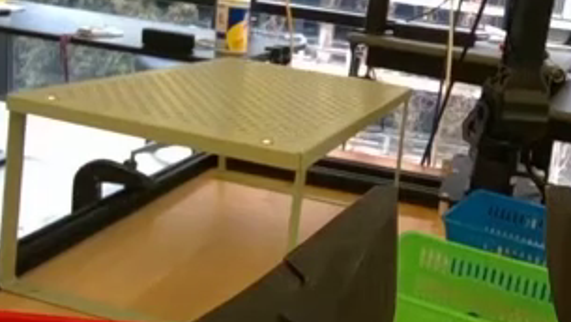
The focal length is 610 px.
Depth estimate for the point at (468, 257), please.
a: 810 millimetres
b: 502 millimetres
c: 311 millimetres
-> b
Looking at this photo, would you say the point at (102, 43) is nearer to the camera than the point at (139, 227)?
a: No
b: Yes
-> a
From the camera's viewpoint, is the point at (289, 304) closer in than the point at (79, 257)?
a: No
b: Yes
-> b
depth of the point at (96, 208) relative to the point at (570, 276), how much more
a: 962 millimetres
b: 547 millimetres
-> b
